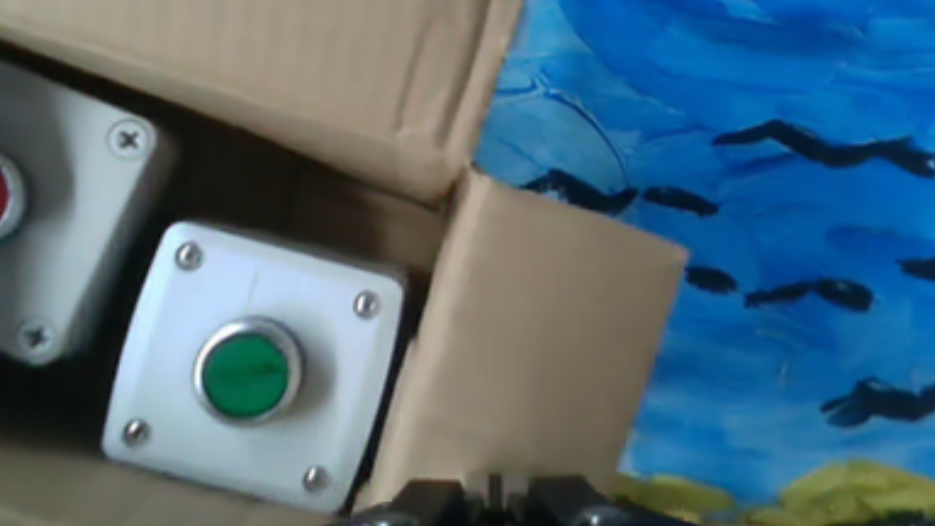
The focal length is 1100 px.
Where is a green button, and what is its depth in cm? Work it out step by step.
Position in the image: (247, 371)
Opposite edges: (200, 376), (288, 376)
Apparent size = 288 - 200 = 88 px
Real size ≈ 2.4 cm
Depth = focal length × real size / apparent size = 1100 × 2.4 / 88 = 30.0 cm
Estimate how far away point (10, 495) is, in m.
0.261
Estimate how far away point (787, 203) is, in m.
0.411
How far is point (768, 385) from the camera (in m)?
0.405
